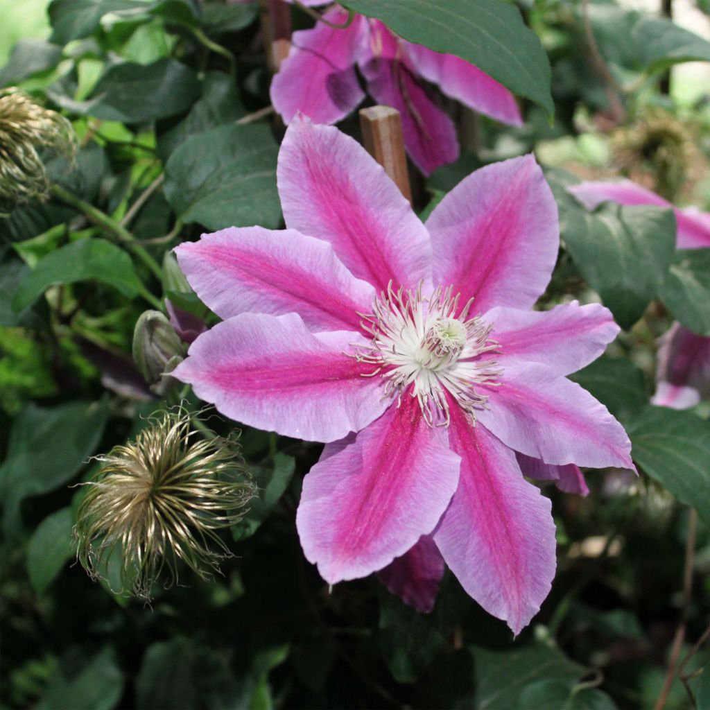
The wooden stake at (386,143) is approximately 13 mm in width.
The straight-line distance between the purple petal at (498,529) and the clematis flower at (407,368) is 58 mm.
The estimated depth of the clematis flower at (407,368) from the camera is 379 mm.
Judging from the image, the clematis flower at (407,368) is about 159 mm long.
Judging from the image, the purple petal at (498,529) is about 65 mm long.
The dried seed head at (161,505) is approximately 57 mm in width.
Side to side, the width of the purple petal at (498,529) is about 33 mm.
